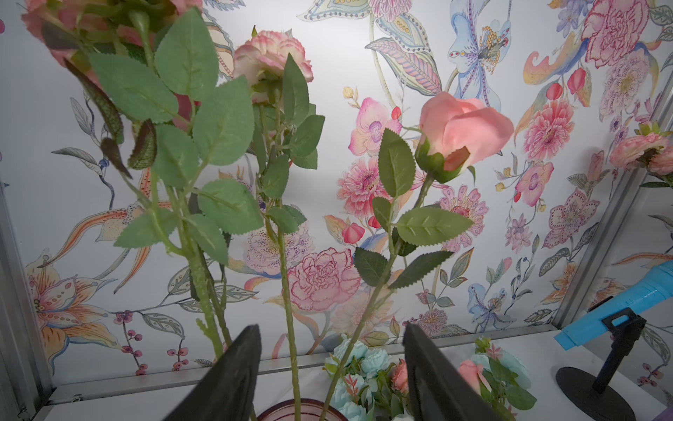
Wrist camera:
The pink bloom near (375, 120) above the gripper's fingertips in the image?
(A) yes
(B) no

(A)

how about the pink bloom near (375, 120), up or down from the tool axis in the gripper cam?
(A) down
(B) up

(B)

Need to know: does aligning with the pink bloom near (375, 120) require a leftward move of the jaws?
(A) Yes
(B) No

(B)

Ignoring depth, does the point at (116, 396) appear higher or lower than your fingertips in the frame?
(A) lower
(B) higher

(A)

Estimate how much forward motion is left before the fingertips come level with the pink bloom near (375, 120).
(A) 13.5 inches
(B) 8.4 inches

(A)

